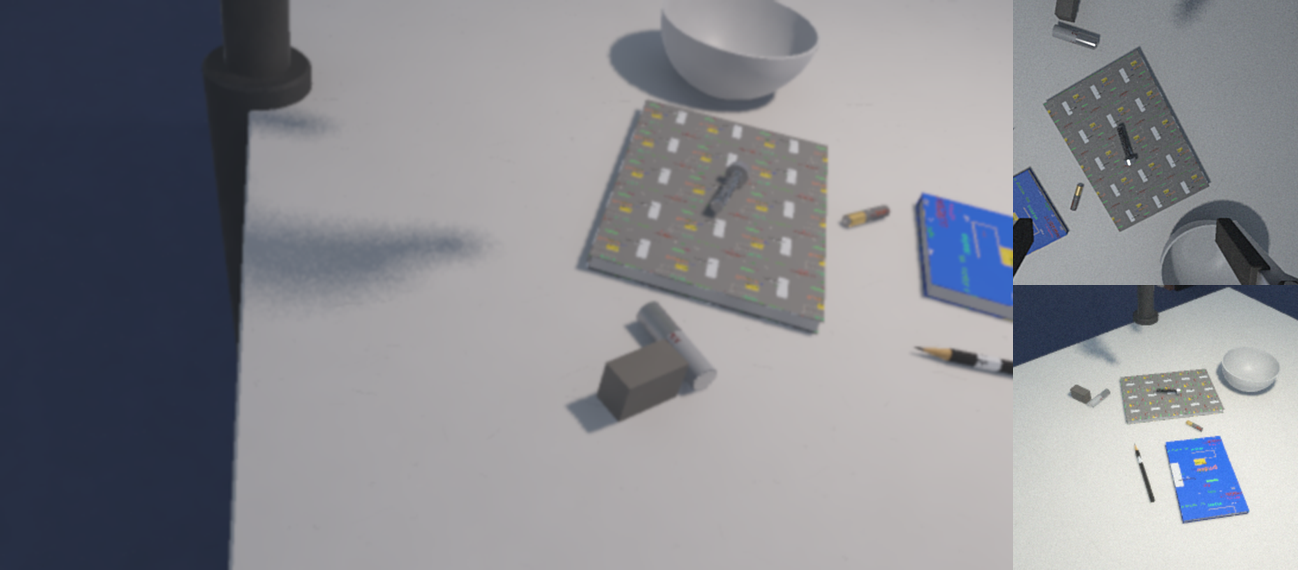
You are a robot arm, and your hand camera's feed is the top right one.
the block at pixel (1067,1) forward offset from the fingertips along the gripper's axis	28 centimetres.
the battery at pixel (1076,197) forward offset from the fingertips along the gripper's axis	29 centimetres.
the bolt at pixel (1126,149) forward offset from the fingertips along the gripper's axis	28 centimetres.
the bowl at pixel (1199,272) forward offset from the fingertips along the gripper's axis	29 centimetres.
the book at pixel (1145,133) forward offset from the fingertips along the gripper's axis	29 centimetres.
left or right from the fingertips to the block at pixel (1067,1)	Left.
